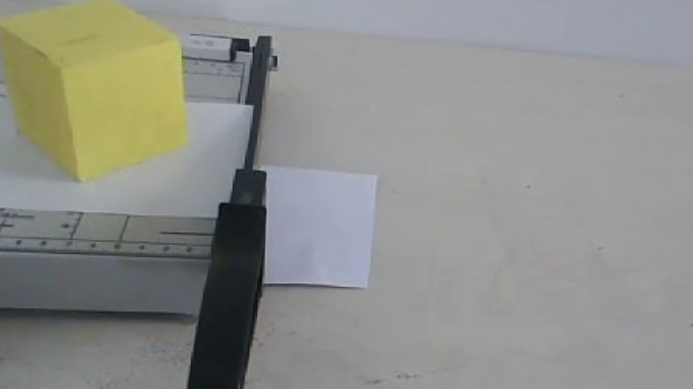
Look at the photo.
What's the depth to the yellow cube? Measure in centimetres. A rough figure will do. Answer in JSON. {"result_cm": 35}
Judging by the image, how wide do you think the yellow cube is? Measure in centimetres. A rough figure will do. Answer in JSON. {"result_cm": 8}
